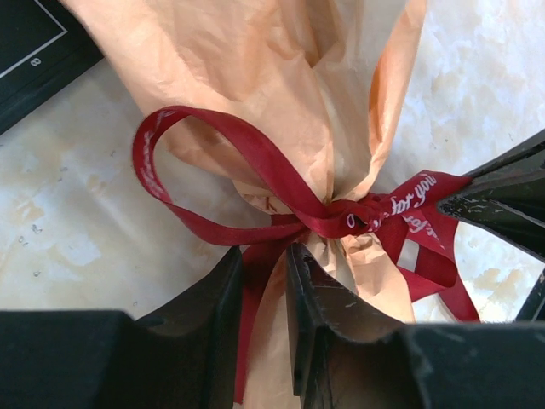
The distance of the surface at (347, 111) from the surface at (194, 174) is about 8.7 centimetres.
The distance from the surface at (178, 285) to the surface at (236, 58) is 11.2 centimetres.
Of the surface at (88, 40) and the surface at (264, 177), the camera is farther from the surface at (88, 40).
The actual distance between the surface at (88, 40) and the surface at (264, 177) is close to 9.9 centimetres.
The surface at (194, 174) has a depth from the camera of 18.7 centimetres.
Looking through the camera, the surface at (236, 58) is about 11.7 centimetres away.
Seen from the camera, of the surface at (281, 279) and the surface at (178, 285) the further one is the surface at (178, 285).
